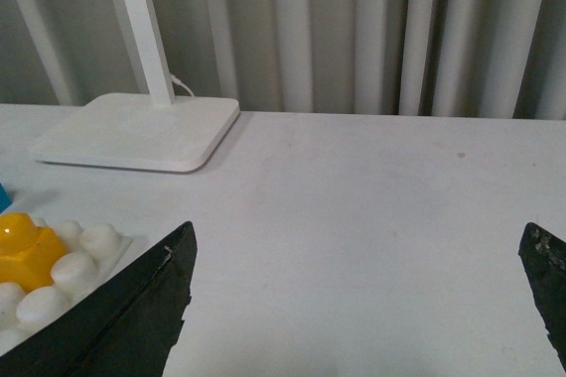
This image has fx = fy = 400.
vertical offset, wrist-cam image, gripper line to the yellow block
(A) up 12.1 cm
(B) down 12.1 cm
(B)

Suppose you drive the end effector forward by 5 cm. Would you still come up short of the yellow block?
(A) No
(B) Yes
(B)

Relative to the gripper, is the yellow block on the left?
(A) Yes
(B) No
(A)

